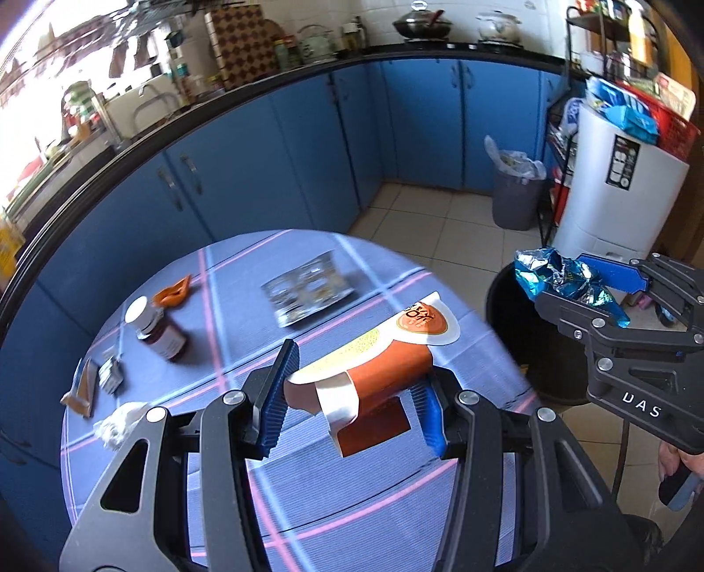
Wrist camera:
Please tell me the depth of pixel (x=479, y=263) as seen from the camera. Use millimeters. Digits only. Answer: 1031
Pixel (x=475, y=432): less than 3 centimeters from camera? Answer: No.
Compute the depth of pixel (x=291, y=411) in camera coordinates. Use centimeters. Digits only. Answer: 19.0
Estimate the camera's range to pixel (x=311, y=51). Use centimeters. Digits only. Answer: 104.7
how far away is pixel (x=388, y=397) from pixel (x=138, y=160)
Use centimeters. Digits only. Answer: 60.0
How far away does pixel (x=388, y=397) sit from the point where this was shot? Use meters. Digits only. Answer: 0.083
